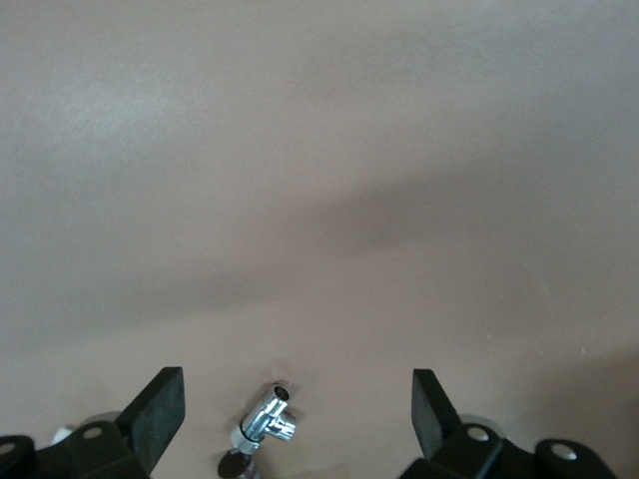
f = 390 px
The picture puts the small chrome fitting @ x=270, y=418 at a depth of 12 inches.
Of point x=128, y=228 and point x=71, y=447, the camera is farther from point x=128, y=228.
Checking point x=156, y=83 against point x=542, y=307, the farther from the camera turns out to be point x=542, y=307.
From the lens, point x=54, y=391 is about 12 inches away.
The camera's distance to point x=163, y=247 comes out to 10 inches.
